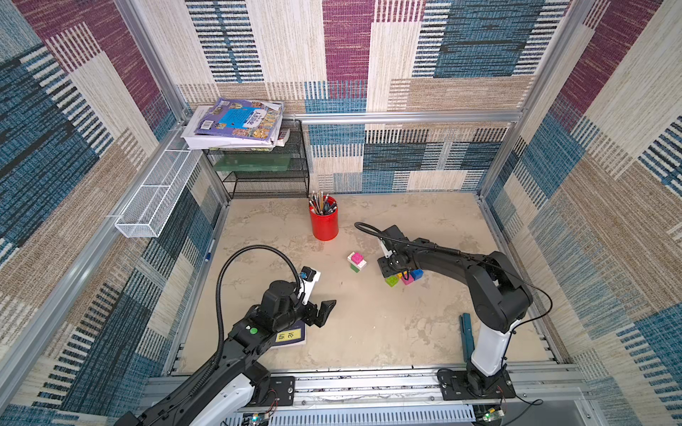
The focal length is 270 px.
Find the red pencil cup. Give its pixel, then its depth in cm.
(324, 228), 103.9 cm
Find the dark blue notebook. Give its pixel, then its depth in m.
(295, 334), 0.831 m
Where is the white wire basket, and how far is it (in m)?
(147, 212), 0.720 m
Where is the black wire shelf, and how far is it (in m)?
(283, 148), 0.857 m
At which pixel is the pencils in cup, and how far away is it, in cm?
(319, 203), 102.2 cm
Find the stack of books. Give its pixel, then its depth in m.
(229, 124), 0.813 m
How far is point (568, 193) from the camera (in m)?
0.797
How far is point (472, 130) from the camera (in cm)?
103.5
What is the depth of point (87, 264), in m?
0.571
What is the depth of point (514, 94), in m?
0.923
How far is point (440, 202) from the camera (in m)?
1.216
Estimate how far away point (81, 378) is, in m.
0.579
